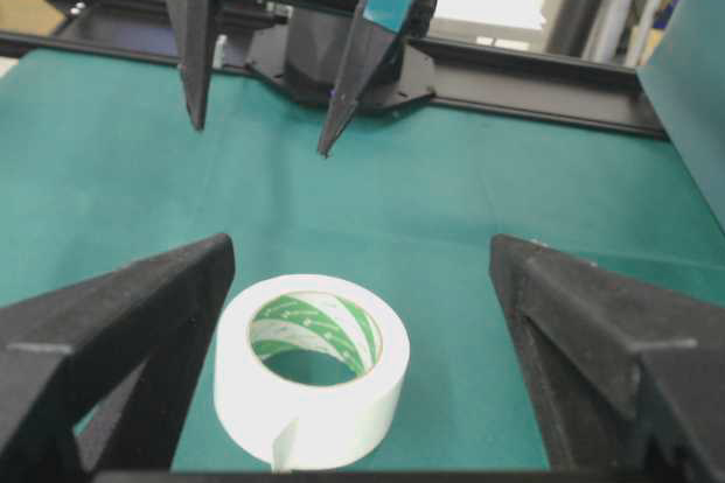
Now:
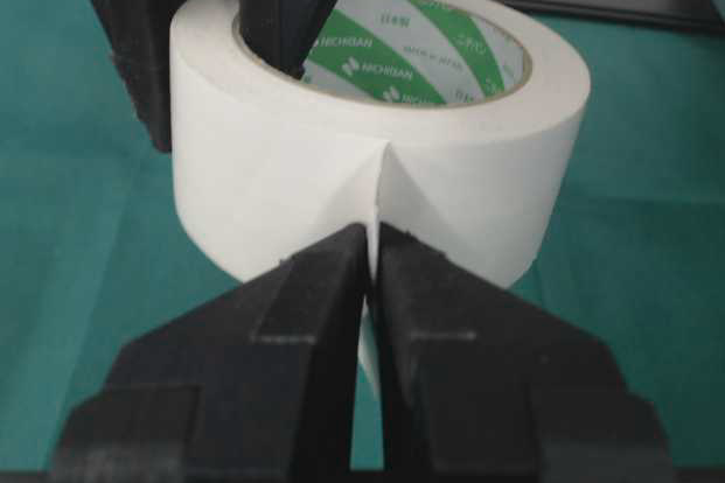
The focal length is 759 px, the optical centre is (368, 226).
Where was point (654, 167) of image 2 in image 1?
[605, 231]
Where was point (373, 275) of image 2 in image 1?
moved
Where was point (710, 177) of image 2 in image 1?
[651, 241]
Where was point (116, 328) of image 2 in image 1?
hidden
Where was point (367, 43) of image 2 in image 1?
moved
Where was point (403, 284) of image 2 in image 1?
on the gripper
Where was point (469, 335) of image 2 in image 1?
on the gripper
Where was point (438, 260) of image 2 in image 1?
on the gripper
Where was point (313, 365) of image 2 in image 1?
on the gripper
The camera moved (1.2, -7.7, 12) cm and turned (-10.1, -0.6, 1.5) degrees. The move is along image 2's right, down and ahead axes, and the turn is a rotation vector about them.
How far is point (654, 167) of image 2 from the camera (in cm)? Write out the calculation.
Match in image 1: (605, 231)
Lens distortion: small
With the camera's turn undone = (605, 231) rotated by (10.1, 0.6, -1.5) degrees = (616, 89)
Parallax in y = 89 - 167 = -78 px
Pixels from centre = 89 - 226 = -137 px
Depth = (focal length * move down - pixels from centre * move ahead) / parallax = (759 * (-7.7) - (-137) * 12) / (-78) = (-5844.3 - (-1644)) / (-78) = -4200.3 / (-78) = 53.9 cm
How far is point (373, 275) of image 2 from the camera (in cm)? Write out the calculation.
Match in image 1: it moved, so can't triangulate
Depth ≈ 14.8 cm
